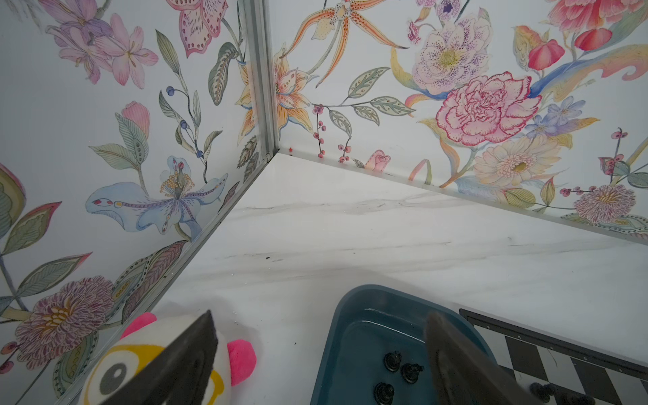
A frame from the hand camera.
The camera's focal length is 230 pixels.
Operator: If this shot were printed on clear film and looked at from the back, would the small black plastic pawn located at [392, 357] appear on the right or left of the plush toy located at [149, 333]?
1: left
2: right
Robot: 1
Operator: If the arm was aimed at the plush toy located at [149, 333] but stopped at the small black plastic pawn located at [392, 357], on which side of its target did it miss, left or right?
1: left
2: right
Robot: 2
